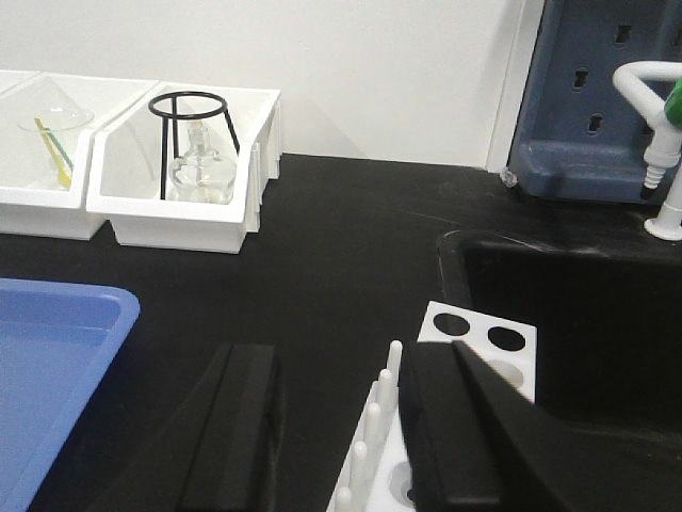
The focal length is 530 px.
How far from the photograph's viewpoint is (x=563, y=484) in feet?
0.220

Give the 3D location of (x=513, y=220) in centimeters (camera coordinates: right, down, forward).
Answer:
(20.9, -2.5, 63.9)

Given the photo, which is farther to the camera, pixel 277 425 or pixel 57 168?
pixel 57 168

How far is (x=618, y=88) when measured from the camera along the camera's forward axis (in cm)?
50.5

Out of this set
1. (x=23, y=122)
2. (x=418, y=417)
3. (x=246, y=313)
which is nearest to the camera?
(x=418, y=417)

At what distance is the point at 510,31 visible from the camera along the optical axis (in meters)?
0.668

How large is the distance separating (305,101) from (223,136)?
0.181m

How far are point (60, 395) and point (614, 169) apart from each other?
2.118 ft

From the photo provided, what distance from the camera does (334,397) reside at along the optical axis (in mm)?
404

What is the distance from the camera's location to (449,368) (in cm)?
10.4

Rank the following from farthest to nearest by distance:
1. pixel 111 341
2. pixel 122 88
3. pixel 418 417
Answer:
pixel 122 88, pixel 111 341, pixel 418 417

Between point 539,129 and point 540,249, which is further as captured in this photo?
point 539,129

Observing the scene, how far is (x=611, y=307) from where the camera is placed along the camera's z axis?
0.577m

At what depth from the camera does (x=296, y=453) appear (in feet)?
1.190

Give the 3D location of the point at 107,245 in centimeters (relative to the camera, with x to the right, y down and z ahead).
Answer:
(-24.4, 0.5, 55.8)

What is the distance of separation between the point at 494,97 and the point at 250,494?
0.715 m

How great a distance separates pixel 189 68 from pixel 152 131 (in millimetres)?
143

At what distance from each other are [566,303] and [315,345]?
30.1cm

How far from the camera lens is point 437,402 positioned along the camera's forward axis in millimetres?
95

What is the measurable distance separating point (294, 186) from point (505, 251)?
0.279 meters

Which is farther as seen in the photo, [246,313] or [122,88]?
[122,88]

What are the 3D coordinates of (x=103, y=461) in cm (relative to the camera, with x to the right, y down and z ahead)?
(-15.6, 14.6, 35.2)

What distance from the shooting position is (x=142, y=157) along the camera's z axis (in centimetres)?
60.4
